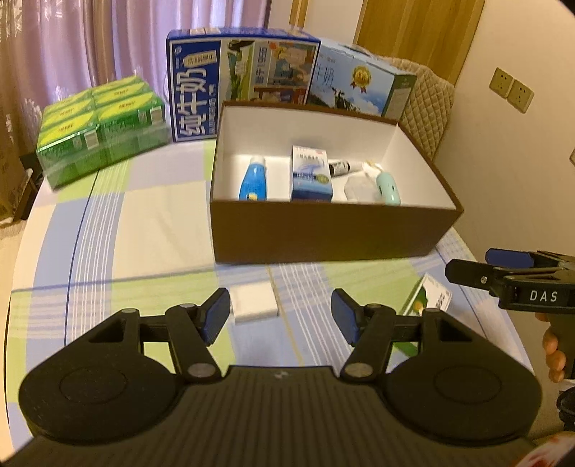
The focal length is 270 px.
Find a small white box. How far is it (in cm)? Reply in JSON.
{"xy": [254, 304], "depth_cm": 29.5}
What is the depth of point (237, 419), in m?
0.044
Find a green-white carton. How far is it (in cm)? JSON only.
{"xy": [426, 298], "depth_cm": 31.7}
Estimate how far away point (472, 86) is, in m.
0.685
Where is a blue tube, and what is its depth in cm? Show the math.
Pixel: (253, 180)
Edges: (243, 178), (265, 178)
Apparent size = 265 − 243 = 22 px
True size ≈ 3.7 cm
Depth = focal length × true size ÷ apparent size = 270 × 3.7 ÷ 22 = 45.4 cm
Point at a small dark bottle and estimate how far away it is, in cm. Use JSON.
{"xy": [340, 168], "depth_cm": 48.8}
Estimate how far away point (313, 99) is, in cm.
61.1
